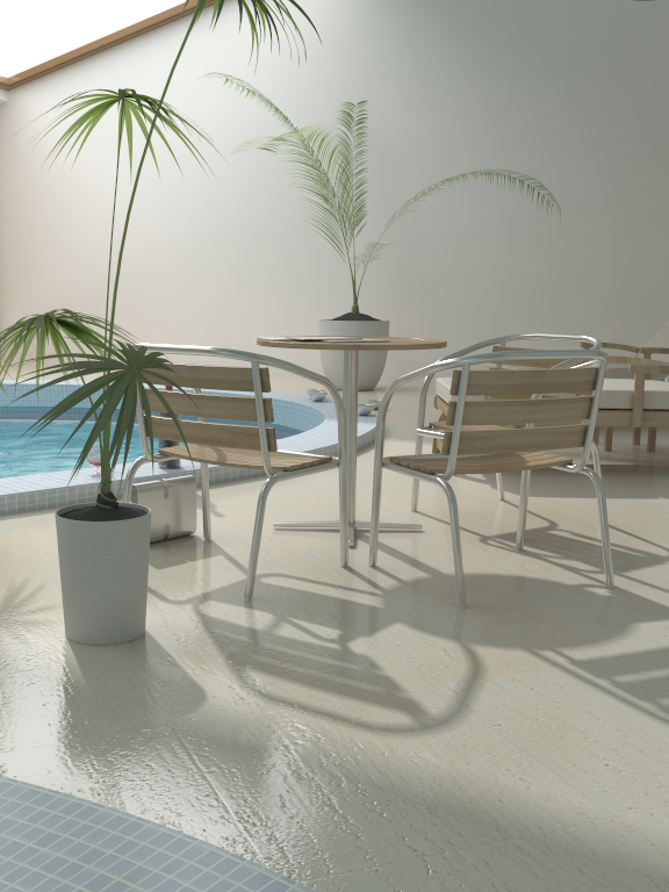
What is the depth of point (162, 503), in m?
3.69
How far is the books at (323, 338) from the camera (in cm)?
376.9
